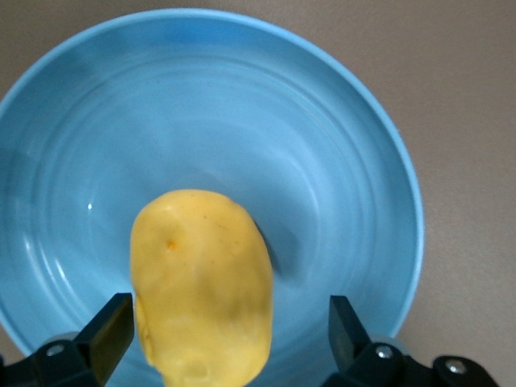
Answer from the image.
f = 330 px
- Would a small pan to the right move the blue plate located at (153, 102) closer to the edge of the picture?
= yes
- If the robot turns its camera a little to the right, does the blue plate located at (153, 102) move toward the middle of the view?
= no
